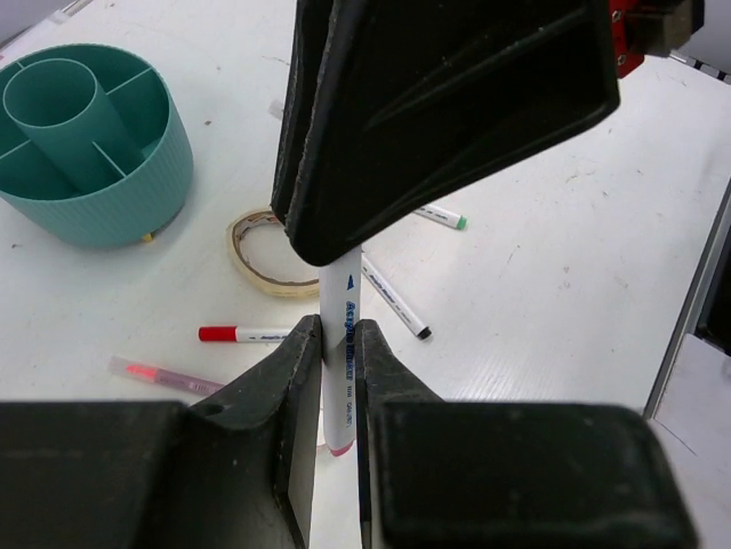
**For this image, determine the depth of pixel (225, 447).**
I'd say 0.046 m.

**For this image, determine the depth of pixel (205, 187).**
I'd say 0.426 m.

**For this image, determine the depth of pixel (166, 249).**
I'd say 0.400 m.

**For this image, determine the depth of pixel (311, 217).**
I'd say 0.101 m.

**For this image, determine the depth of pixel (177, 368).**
I'd say 0.362 m.

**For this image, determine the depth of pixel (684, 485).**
I'd say 0.349 m.

